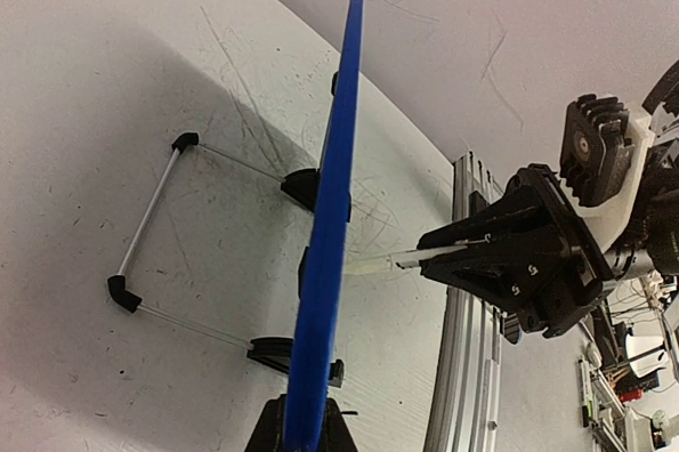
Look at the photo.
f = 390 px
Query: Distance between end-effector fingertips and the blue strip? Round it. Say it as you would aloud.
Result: Five centimetres
